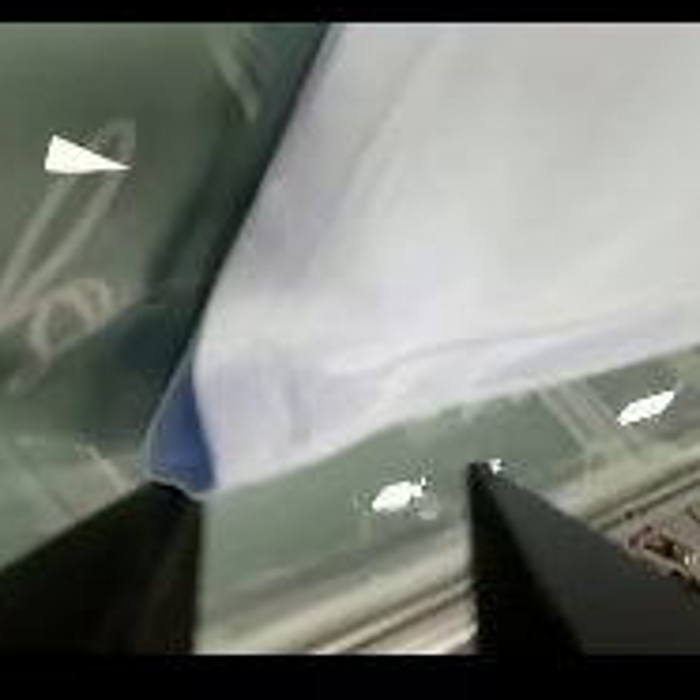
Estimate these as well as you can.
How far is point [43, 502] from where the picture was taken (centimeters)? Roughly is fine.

17

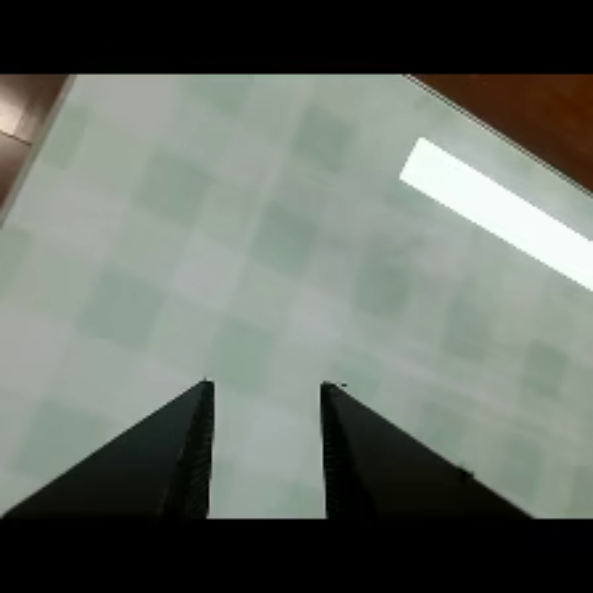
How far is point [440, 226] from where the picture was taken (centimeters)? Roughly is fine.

44

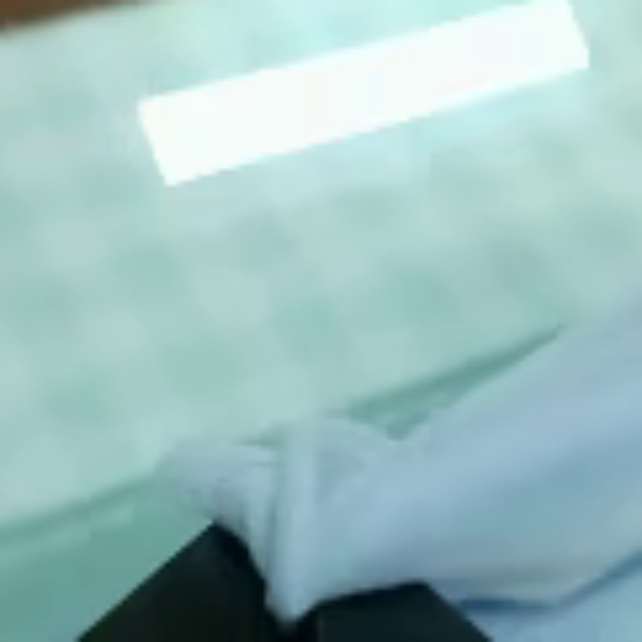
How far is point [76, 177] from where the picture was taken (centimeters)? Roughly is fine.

83

